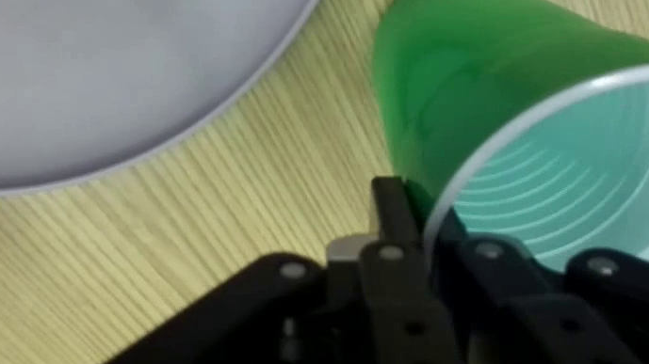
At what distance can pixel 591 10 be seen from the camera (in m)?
0.25

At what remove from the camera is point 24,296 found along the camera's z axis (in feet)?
0.95

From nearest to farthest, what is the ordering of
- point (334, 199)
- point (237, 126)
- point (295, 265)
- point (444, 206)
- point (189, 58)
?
point (295, 265) < point (444, 206) < point (189, 58) < point (237, 126) < point (334, 199)

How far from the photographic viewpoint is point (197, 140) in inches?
10.16

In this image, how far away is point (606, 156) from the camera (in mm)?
206

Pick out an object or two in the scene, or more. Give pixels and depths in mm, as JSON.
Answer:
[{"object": "green cup", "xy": [481, 53], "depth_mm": 167}]

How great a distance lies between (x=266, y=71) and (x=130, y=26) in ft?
0.16

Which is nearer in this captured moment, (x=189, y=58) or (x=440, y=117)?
(x=440, y=117)

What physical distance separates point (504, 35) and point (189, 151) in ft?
0.44

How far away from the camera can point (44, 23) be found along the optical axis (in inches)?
8.74

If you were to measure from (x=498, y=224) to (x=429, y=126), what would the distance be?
6.3 centimetres

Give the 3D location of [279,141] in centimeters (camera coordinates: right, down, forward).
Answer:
(-1.8, -1.6, 26.3)

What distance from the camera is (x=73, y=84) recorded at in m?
0.23

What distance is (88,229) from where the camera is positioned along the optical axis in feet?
0.90

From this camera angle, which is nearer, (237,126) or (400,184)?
(400,184)

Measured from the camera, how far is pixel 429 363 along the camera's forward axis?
0.10 m

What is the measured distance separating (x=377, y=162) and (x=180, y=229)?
0.277 ft

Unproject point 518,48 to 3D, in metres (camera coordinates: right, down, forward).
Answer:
(0.044, -0.031, 0.159)
